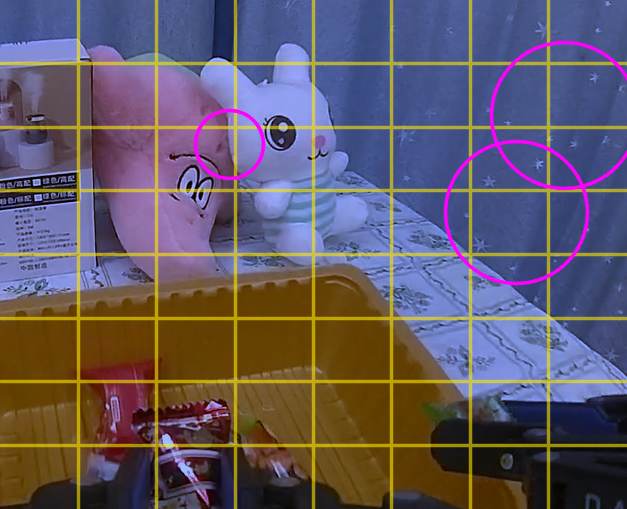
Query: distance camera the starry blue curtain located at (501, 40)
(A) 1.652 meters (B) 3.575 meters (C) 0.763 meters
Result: C
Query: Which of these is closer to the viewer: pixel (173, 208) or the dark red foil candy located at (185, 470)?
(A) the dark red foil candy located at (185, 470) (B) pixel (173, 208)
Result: A
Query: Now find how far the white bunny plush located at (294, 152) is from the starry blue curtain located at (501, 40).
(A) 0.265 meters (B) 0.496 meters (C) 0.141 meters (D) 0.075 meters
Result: B
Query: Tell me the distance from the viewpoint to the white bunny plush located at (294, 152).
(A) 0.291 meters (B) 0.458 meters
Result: B
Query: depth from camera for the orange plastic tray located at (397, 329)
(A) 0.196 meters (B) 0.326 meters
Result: B
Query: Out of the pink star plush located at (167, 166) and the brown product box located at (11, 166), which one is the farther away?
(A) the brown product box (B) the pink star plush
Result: B
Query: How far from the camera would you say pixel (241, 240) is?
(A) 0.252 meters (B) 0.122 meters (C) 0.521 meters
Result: C
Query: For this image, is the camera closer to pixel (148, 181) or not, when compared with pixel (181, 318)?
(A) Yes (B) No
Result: B
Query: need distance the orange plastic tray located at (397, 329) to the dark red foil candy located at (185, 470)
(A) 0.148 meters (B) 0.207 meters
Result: B
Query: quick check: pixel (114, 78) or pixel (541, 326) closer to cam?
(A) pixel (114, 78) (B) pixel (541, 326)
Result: A
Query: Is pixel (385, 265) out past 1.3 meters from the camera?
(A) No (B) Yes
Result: A
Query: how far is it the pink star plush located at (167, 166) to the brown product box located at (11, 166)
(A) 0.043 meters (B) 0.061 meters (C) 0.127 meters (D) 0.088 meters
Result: C
